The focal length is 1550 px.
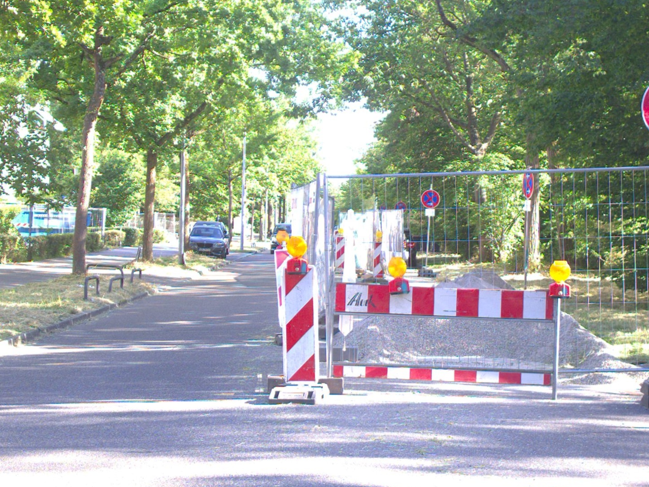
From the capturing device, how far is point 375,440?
1111cm

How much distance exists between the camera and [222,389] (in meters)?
14.8

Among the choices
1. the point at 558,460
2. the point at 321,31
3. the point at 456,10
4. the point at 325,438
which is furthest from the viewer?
the point at 321,31

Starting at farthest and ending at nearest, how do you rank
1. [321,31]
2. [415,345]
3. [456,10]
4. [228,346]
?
[321,31]
[456,10]
[228,346]
[415,345]

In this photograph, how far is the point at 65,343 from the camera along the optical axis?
21.0 metres

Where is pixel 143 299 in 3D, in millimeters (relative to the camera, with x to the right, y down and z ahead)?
(-3729, 1152, 31968)

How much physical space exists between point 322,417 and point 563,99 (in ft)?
60.8

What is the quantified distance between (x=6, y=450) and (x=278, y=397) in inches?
145

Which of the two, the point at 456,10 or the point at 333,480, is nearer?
the point at 333,480

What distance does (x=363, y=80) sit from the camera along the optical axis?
170 ft

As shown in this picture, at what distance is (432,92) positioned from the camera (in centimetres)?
5912

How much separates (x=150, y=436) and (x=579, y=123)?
17405 millimetres

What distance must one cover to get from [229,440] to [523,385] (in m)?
3.79

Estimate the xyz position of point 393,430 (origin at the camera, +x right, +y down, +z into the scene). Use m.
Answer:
(0.53, 1.41, 11.81)

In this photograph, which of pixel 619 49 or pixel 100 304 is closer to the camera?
pixel 619 49

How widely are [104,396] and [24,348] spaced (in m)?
6.00

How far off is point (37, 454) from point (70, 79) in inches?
1483

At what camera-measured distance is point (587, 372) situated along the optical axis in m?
16.9

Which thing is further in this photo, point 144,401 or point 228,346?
point 228,346

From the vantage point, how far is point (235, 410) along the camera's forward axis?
13.1 metres

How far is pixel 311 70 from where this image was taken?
159ft

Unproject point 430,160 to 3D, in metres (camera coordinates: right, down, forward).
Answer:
(4.55, -3.50, 66.62)

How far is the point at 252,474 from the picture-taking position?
9.59 metres
